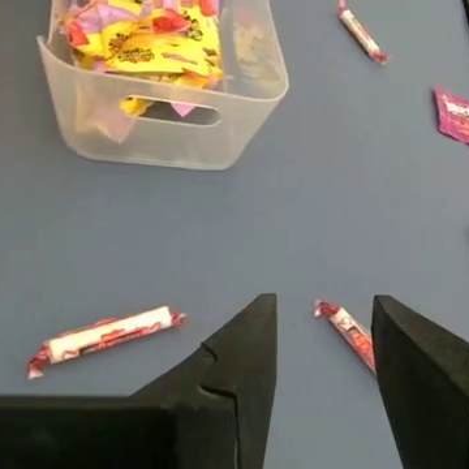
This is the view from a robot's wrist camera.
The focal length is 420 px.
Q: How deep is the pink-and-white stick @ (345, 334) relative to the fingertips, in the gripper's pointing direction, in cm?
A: 15.0
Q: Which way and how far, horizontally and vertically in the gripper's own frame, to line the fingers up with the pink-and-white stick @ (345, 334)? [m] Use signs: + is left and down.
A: (-0.029, 0.107)
